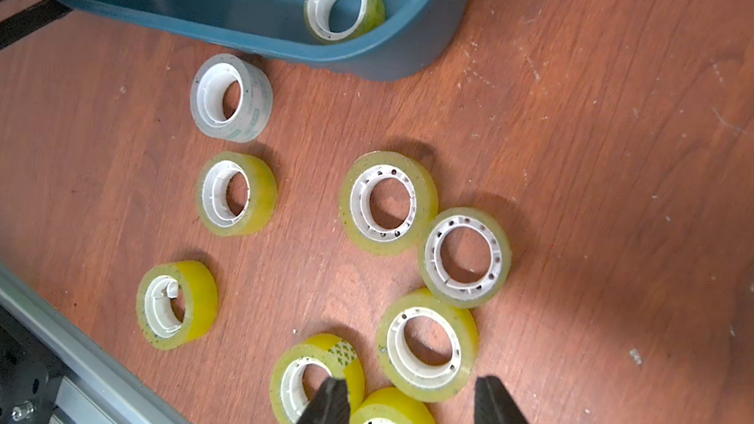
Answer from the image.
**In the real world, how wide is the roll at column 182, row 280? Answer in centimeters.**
5.1 cm

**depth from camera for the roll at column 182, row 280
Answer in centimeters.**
21.8 cm

